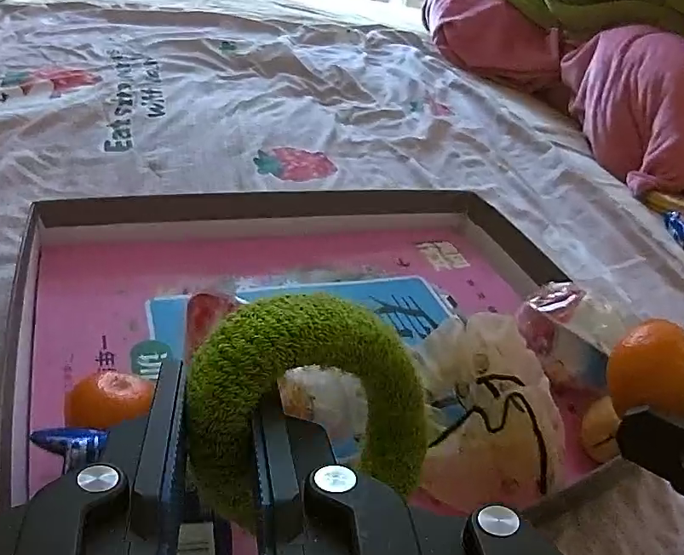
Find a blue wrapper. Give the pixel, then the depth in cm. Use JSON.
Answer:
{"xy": [67, 438], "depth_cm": 13.7}

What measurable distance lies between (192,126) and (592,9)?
28.86 inches

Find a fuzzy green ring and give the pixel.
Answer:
[308, 390]

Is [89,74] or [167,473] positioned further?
[89,74]

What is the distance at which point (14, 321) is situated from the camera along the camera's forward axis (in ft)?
0.624

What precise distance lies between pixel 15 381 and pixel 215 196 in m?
0.168

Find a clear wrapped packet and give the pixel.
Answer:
(560,317)

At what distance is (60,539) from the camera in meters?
0.061

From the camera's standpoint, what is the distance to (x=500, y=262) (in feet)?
1.172

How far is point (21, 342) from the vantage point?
7.67 inches

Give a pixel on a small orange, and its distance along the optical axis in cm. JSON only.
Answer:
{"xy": [110, 398], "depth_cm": 16.7}

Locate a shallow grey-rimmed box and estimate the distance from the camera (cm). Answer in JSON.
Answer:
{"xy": [249, 204], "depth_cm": 31.5}

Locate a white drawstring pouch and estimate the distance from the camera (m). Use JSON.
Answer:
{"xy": [496, 407], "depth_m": 0.193}

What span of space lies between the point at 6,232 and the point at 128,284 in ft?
0.286

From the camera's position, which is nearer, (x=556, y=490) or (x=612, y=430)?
(x=556, y=490)

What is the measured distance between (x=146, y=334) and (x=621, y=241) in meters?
0.440

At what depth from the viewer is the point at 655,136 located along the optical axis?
608 mm

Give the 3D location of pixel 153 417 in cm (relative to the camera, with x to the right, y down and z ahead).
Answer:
(-3.5, 2.8, 9.4)

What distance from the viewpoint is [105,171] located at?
346 mm

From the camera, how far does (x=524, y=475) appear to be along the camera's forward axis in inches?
7.34

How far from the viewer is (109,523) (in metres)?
0.071

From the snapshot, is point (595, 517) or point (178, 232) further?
point (178, 232)

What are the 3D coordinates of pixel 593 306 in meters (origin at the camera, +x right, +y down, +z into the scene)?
(0.131, 0.016, 0.249)
